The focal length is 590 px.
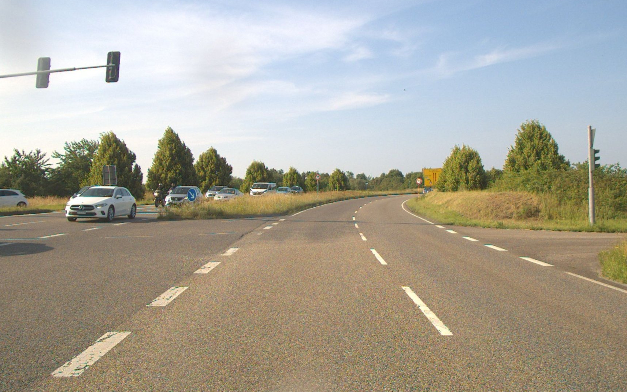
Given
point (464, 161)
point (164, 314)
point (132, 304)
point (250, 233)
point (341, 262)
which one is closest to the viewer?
point (164, 314)

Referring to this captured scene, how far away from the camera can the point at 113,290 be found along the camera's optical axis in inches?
342

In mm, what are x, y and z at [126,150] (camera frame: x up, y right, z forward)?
(5035, -21378, 67952)

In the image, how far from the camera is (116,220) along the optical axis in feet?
84.4

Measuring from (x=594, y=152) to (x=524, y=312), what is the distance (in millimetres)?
18998

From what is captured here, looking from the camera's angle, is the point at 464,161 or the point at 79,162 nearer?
the point at 464,161

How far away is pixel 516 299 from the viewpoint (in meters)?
8.50

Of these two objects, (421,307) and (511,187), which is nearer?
(421,307)

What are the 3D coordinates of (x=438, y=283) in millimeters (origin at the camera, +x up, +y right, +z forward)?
(-1392, 2088, 9904)

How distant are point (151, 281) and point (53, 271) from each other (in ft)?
7.67

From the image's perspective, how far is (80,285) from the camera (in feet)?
30.3

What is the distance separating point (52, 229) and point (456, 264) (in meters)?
14.9

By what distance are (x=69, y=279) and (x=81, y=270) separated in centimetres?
110

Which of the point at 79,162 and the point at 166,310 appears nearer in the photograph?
the point at 166,310

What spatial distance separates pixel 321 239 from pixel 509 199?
1731 centimetres

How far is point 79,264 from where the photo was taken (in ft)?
38.4

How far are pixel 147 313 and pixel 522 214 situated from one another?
1013 inches

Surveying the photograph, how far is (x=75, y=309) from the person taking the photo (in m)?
7.36

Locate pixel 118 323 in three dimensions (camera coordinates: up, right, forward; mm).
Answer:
(-1365, -2197, 6711)

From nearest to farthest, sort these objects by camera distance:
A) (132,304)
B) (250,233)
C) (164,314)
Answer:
(164,314), (132,304), (250,233)

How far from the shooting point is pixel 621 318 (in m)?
7.36

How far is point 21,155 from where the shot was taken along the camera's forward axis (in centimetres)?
7513

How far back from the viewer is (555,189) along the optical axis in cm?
3033
